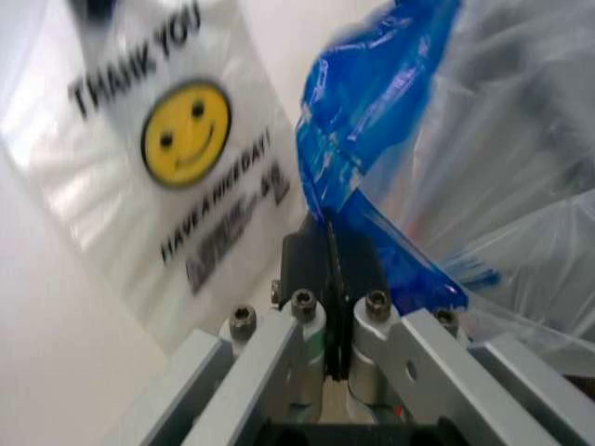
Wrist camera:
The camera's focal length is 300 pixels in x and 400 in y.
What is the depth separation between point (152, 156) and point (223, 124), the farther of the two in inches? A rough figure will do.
2 inches
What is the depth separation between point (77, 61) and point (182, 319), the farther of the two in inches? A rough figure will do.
3 inches
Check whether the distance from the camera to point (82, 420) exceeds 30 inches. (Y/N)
N
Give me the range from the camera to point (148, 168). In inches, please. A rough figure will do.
14 inches
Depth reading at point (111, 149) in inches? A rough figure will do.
13 inches
